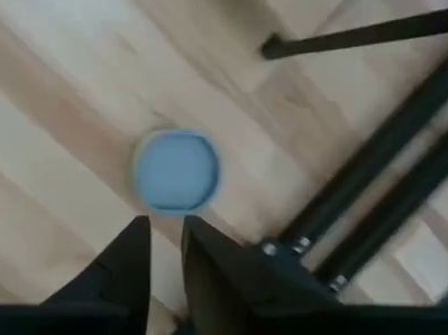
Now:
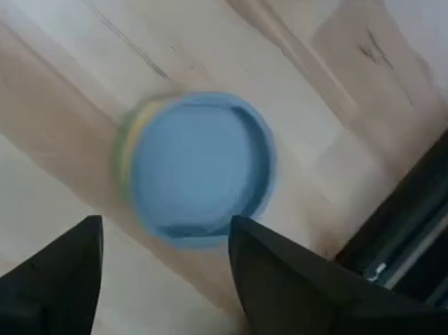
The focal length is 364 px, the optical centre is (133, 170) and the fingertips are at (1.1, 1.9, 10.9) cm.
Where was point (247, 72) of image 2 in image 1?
[210, 112]
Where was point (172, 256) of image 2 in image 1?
[158, 219]
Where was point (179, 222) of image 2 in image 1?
[163, 200]
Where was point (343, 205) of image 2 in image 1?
[280, 197]
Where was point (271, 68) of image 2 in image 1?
[226, 110]
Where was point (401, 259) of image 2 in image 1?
[321, 234]
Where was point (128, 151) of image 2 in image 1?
[136, 159]
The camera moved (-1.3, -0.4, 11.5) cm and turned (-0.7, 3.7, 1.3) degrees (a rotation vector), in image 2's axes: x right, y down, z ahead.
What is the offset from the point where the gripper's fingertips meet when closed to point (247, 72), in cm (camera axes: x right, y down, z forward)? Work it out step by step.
Same point in image 1: (210, 112)
Lens distortion: small
Corrected for the turn = (210, 112) rotated by (0.7, -3.7, -1.3) degrees = (185, 107)
Disparity in x = 185 − 247 = -62 px
Pixels from centre = 185 − 133 = 52 px
Depth = (focal length × move right − pixels from centre × move ahead) / disparity = (364 × (-1.3) − 52 × 11.5) / (-62) = (-473.2 − 598) / (-62) = -1071.2 / (-62) = 17.3 cm
Right of the camera = (x − centre x) × depth / focal length = (247 − 133) × 17.3 / 364 = 5.4 cm
Down from the camera = (y − centre y) × depth / focal length = (72 − 170) × 17.3 / 364 = -4.7 cm
Offset = (right, down, depth) − fingertips = (5.4, -4.7, 17.3) − (1.1, 1.9, 10.9) = (4.3, -6.6, 6.4) cm
Between the fingers? no
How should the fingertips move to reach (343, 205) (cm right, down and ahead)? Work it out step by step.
Same point in image 1: (280, 197)
Lens distortion: small
Corrected for the turn = (280, 197) rotated by (0.7, -3.7, -1.3) degrees = (254, 189)
Disparity in x = 254 − 343 = -89 px
Pixels from centre = 254 − 133 = 121 px
Depth = (focal length × move right − pixels from centre × move ahead) / disparity = (364 × (-1.3) − 121 × 11.5) / (-89) = (-473.2 − 1391.5) / (-89) = -1864.7 / (-89) = 21.0 cm
Right of the camera = (x − centre x) × depth / focal length = (343 − 133) × 21.0 / 364 = 12.1 cm
Down from the camera = (y − centre y) × depth / focal length = (205 − 170) × 21.0 / 364 = 2.0 cm
Offset = (right, down, depth) − fingertips = (12.1, 2.0, 21.0) − (1.1, 1.9, 10.9) = (11.0, 0.1, 10.1) cm
Between the fingers? no
